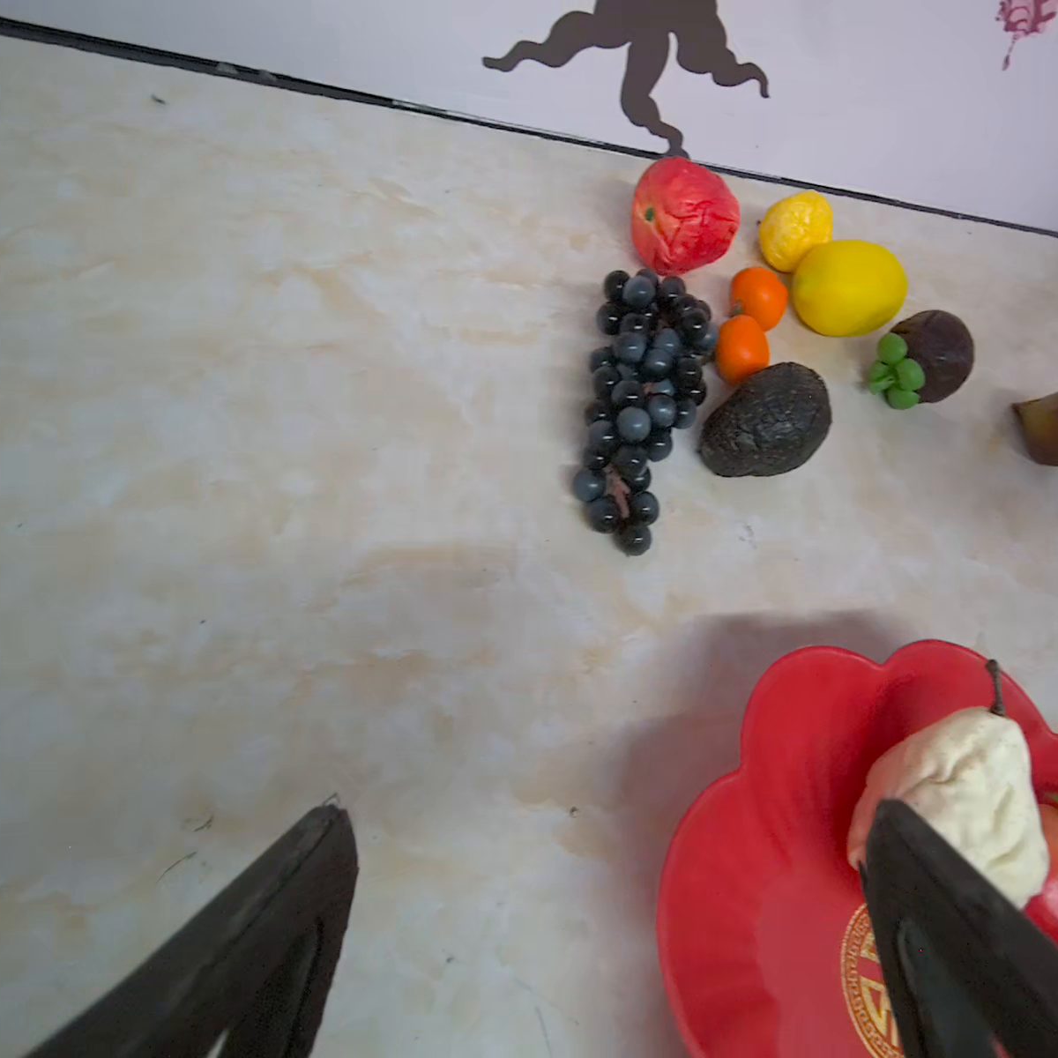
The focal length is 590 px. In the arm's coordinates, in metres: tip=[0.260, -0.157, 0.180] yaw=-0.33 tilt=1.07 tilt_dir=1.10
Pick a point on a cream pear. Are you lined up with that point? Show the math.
Cream pear: pixel (966, 778)
Going straight down, the gripper lands at: (494, 889)
Offset right in the picture ≈ 0.177 m
Offset up in the picture ≈ 0.034 m
Picture right, in the arm's axes = (cos(yaw), sin(yaw)) = (cos(-0.33), sin(-0.33)) = (0.946, -0.324)
Picture up, in the arm's axes = (-sin(yaw), cos(yaw)) = (0.324, 0.946)
Move = offset right · picture right + offset up · picture up = 0.177 · (0.946, -0.324) + 0.034 · (0.324, 0.946) = (0.178, -0.025) m
Goal = tip + move = (0.260, -0.157) + (0.178, -0.025) = (0.438, -0.182) m
Distance to move = √(0.178² + (-0.025)²) = 0.180 m
Lined up (within 0.02 m)? 0.180 ≥ 0.02, so no
